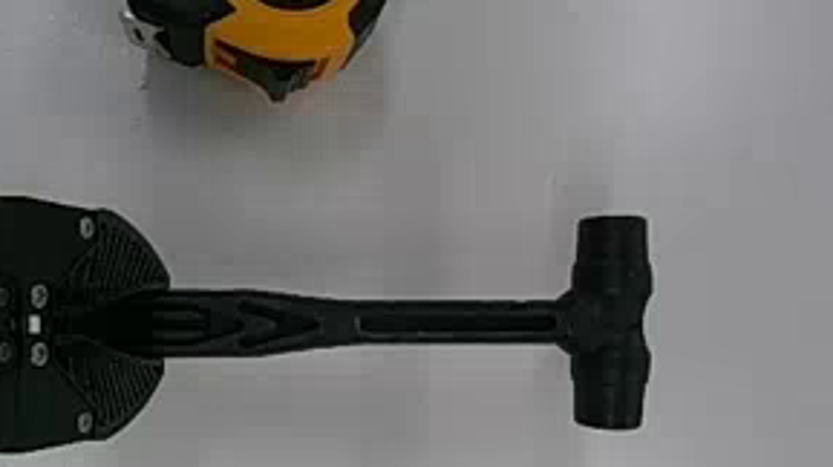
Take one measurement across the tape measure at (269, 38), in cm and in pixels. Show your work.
True size: about 7.8 cm
Opposite edges: (134, 38), (364, 38)
Size in pixels = 364 - 134 = 230 px
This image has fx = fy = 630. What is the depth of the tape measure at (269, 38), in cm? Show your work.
Depth = focal length * true size / size in pixels = 630 * 7.8 / 230 = 21.4 cm
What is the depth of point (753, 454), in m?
0.304
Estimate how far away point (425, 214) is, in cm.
25.9
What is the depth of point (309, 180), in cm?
24.6
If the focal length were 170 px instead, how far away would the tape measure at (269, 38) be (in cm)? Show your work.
Depth = focal length * true size / size in pixels = 170 * 7.8 / 230 = 5.8 cm
